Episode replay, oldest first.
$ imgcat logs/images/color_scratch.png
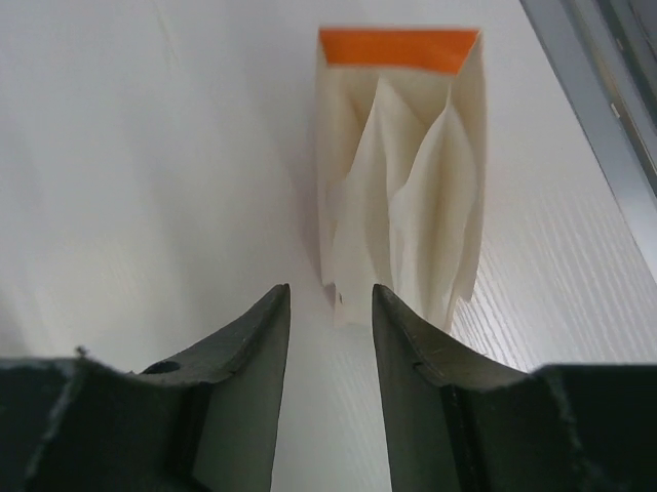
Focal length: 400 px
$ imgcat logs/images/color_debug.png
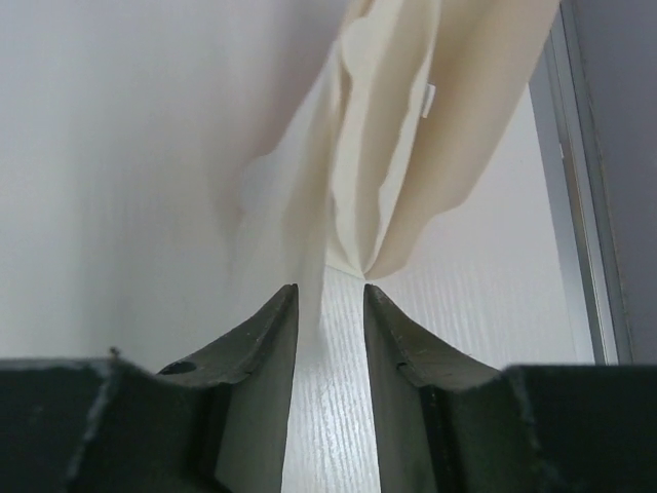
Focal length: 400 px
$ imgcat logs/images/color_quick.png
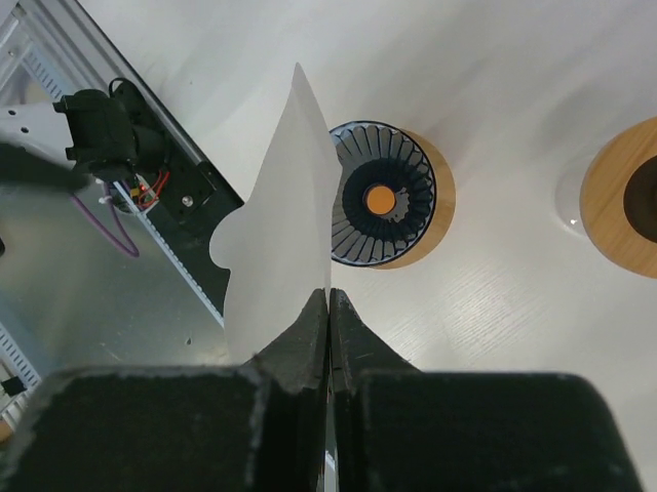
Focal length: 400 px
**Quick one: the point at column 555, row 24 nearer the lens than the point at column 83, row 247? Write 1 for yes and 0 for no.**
1

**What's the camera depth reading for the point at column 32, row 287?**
Its depth is about 25 inches.

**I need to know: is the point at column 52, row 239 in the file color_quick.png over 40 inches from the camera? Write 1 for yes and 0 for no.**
0

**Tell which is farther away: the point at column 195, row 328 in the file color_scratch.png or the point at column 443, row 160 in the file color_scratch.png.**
The more distant is the point at column 195, row 328 in the file color_scratch.png.

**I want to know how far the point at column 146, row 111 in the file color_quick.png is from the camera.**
Depth: 21 inches.

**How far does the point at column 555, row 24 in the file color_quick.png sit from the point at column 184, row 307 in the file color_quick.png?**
The distance is about 22 inches.

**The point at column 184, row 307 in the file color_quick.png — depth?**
Somewhere near 22 inches.

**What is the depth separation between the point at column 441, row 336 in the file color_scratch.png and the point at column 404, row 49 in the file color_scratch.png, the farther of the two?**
1 inch farther.

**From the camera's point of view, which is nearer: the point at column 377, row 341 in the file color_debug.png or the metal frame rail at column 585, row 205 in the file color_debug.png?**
Going with the point at column 377, row 341 in the file color_debug.png.

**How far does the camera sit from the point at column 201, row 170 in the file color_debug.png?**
It's about 8 inches away.

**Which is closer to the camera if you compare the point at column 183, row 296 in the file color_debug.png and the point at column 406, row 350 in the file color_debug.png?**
The point at column 406, row 350 in the file color_debug.png is nearer the lens.

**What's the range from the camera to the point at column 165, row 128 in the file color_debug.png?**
Looks like 8 inches.

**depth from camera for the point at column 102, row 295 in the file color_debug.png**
I'd estimate 8 inches.

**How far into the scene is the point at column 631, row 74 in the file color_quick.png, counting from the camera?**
16 inches from the camera.

